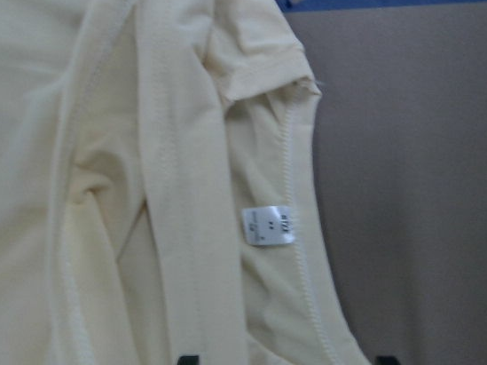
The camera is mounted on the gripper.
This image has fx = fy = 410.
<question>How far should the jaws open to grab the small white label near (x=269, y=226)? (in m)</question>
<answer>0.025</answer>
